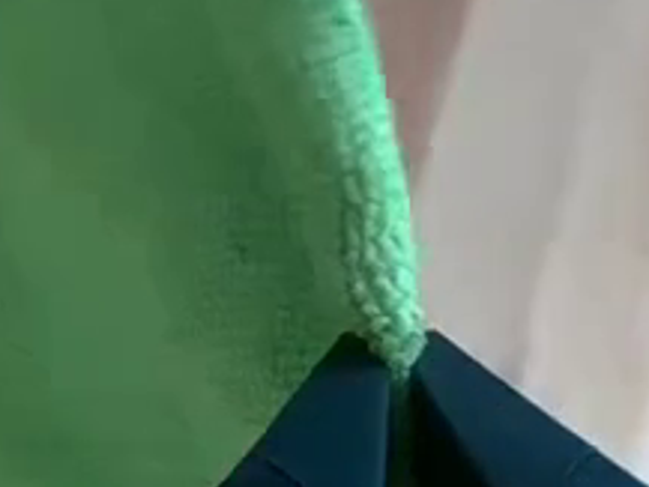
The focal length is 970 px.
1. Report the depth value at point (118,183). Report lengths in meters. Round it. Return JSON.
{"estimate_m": 0.16}
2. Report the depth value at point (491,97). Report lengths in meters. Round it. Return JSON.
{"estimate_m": 0.25}
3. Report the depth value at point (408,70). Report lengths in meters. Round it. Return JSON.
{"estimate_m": 0.23}
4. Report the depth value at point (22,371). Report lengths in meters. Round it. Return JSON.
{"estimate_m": 0.17}
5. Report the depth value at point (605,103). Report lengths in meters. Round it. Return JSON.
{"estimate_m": 0.27}
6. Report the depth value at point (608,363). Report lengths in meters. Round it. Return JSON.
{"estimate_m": 0.26}
